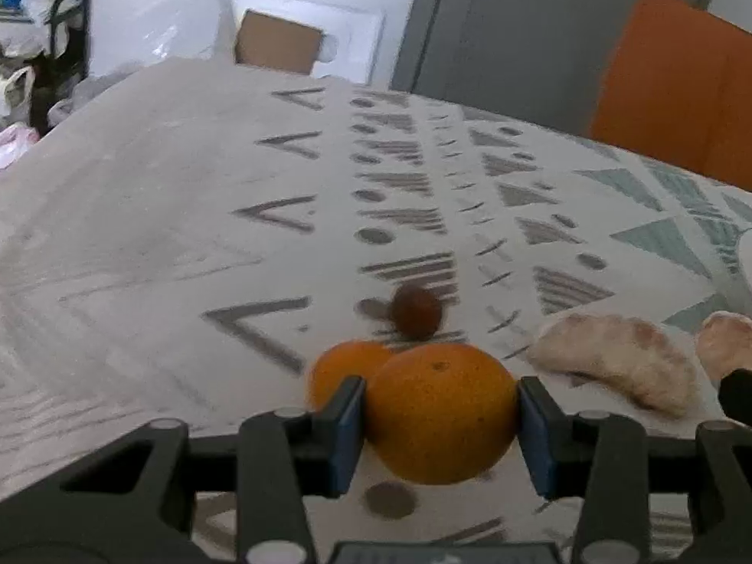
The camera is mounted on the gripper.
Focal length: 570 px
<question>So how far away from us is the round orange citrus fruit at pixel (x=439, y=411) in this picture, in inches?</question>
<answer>approx. 5 in</answer>
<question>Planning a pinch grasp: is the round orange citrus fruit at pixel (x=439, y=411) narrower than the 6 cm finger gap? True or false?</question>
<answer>true</answer>
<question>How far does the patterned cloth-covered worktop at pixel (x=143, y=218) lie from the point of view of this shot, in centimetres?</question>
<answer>approx. 26 cm</answer>
